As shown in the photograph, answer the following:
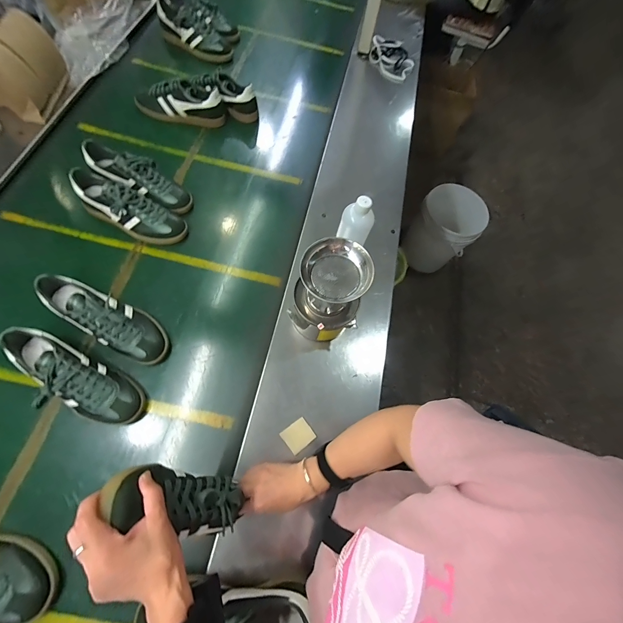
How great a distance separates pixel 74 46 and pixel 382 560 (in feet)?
5.210

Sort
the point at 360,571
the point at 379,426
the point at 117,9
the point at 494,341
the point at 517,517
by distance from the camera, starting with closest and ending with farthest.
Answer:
the point at 517,517, the point at 360,571, the point at 379,426, the point at 117,9, the point at 494,341

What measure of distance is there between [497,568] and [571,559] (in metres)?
0.040

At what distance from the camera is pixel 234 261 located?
0.889 meters

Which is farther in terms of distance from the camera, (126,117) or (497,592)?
(126,117)

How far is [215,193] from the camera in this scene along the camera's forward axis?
0.878 meters

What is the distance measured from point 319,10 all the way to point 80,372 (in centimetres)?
178.9

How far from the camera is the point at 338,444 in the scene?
459 millimetres

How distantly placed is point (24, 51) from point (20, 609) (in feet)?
3.993

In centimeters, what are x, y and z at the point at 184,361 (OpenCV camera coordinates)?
(-28.5, 11.2, 68.3)

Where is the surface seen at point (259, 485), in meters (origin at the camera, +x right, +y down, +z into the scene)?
(-0.084, 0.282, 0.495)

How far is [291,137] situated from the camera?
963mm

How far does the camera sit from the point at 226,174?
2.960ft

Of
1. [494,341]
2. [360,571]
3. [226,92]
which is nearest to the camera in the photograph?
[360,571]

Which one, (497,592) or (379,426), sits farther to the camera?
(379,426)

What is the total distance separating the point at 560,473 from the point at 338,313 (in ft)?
1.447

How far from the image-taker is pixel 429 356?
1.505 m

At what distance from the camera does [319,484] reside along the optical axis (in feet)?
1.539

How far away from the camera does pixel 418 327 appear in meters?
1.547

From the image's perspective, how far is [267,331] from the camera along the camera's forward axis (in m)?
0.732

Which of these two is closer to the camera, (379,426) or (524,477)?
(524,477)

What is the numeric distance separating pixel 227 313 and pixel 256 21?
1.602 metres

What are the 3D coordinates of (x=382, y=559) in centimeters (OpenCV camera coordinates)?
(6.2, 21.5, 26.5)
